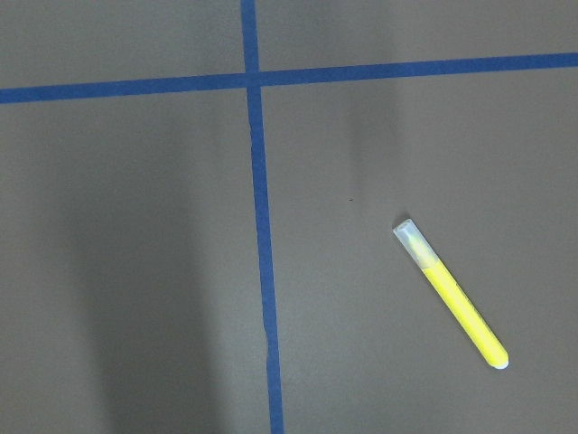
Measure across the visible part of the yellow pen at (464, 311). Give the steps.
Real size ≈ 14.1 cm
Endpoints: (400, 223), (504, 367)
Size in pixels = √((504 - 400)² + (367 - 223)²) = 178 px
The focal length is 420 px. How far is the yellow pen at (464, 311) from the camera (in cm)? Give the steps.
Distance = focal length · real size / size in pixels = 420 · 14.1 / 178 = 33.3 cm
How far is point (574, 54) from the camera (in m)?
0.306
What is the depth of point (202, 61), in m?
0.294
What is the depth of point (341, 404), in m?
0.323
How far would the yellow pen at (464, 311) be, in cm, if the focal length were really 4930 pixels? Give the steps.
Distance = focal length · real size / size in pixels = 4930 · 14.1 / 178 = 390.5 cm
